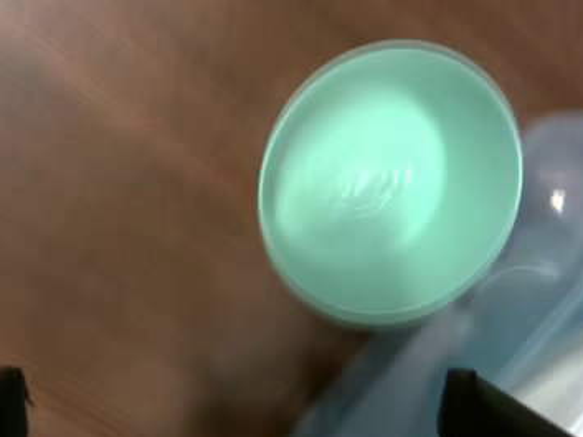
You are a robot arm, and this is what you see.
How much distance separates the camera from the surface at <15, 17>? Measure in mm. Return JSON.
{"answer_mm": 219}
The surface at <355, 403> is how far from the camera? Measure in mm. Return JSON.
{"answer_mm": 309}
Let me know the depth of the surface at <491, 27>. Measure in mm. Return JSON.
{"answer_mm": 276}
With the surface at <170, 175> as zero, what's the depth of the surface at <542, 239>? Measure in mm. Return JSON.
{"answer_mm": 61}
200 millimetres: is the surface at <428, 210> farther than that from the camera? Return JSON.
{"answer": true}
